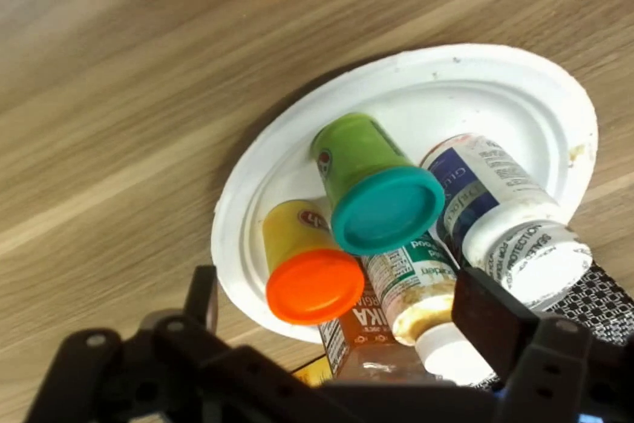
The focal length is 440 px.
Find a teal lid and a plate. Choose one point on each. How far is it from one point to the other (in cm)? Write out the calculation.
Teal lid: pixel (387, 211), depth ≈ 19.7 cm
Plate: pixel (443, 91), depth ≈ 21.2 cm
Difference across the image ≈ 6.5 cm
Depth difference = 21.2 - 19.7 = 1.5 cm
Distance = sqrt(difference across the image^2 + depth difference^2) = sqrt(6.5^2 + 1.5^2) = 6.7 cm
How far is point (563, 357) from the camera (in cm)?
9.5
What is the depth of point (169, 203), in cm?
24.8
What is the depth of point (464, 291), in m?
0.15
